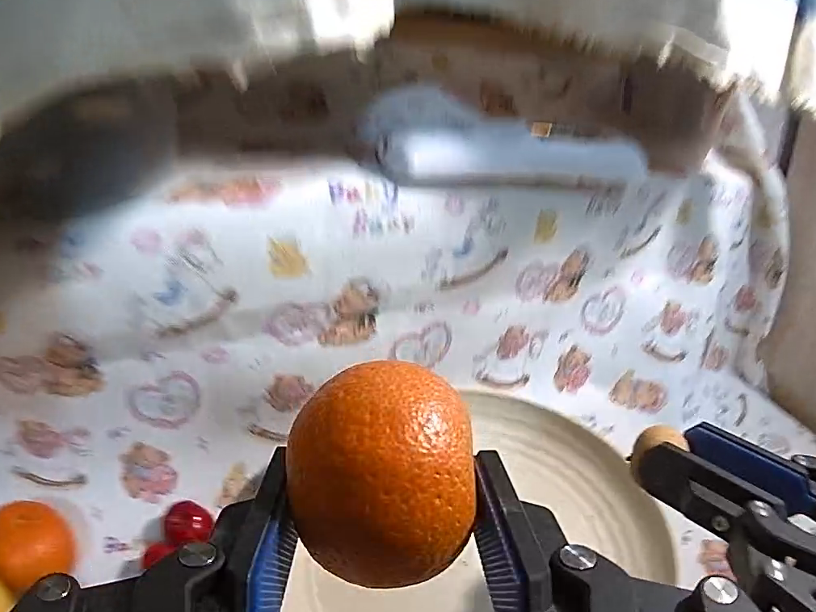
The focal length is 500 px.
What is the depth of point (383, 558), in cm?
9.0
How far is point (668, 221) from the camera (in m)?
0.28
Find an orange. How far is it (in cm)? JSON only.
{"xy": [383, 473], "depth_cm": 8.9}
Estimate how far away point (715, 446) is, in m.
0.14
